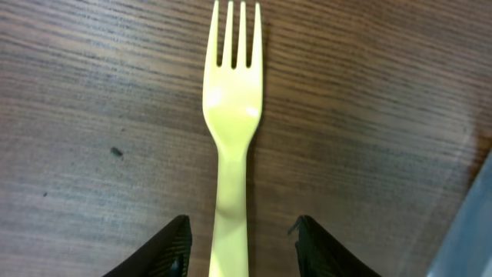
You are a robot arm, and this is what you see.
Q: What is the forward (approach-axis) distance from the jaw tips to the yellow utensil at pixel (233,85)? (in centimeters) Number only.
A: 3.8
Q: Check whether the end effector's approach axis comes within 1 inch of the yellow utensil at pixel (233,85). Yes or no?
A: No.
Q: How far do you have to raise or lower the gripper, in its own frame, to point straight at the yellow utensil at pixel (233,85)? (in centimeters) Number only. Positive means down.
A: -4.5
